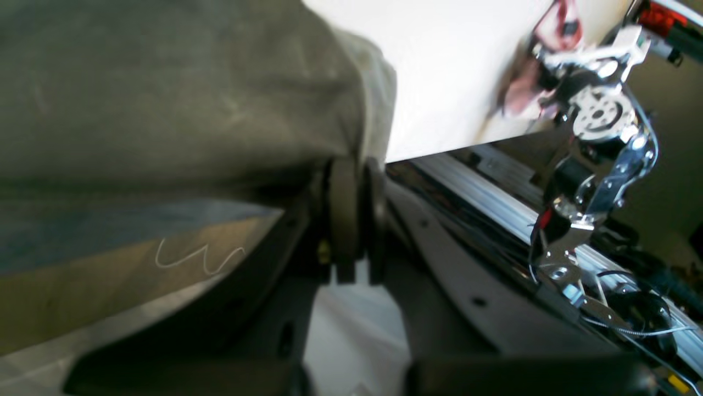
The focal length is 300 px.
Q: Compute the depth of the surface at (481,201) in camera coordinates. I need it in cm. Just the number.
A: 80.2
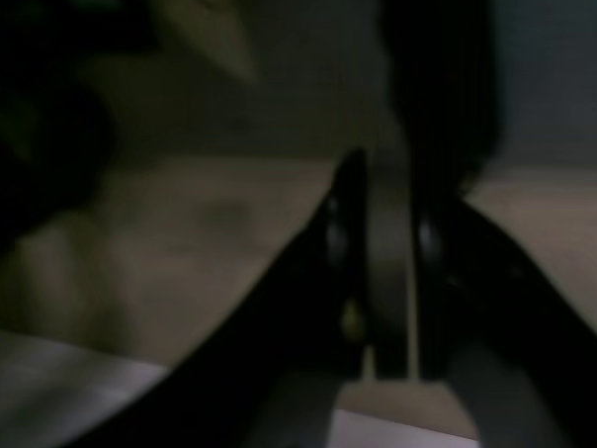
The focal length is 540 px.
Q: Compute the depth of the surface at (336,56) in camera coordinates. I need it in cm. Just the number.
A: 12.5
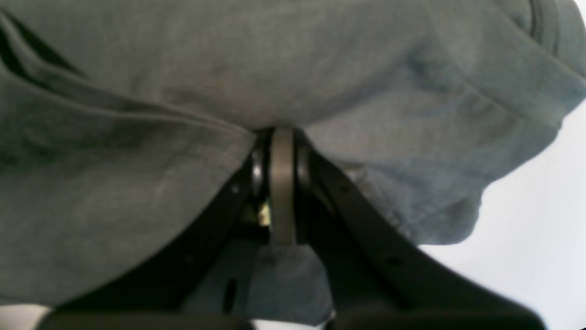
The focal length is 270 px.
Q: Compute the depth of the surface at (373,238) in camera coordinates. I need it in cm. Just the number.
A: 6.3
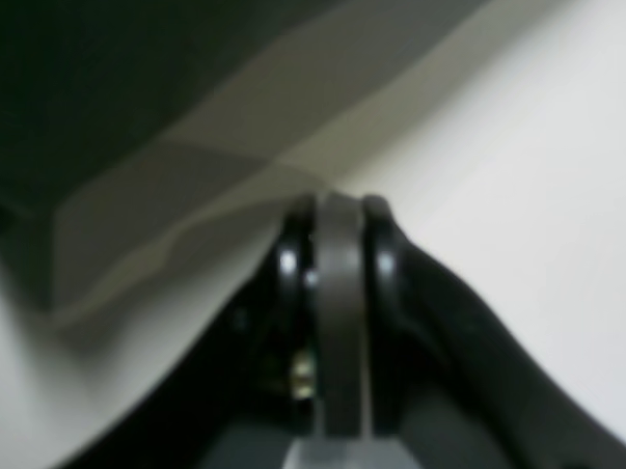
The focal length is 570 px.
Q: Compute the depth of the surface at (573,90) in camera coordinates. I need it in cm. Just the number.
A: 11.6
